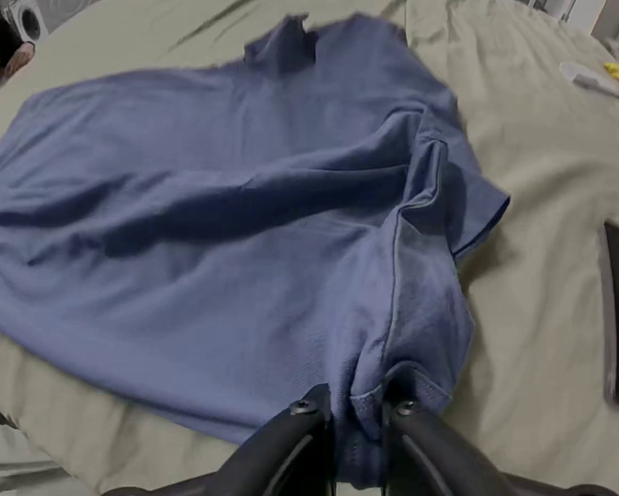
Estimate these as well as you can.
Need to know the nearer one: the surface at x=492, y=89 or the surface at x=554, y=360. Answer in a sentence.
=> The surface at x=554, y=360 is closest.
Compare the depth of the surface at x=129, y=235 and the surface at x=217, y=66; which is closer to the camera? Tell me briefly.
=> The surface at x=129, y=235, by the look of it.
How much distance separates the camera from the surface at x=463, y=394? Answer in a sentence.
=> The surface at x=463, y=394 sits about 13.6 cm away.
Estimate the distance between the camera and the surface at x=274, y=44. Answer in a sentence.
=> I'd say 26.3 cm.
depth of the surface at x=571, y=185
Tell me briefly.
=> 20.4 cm.
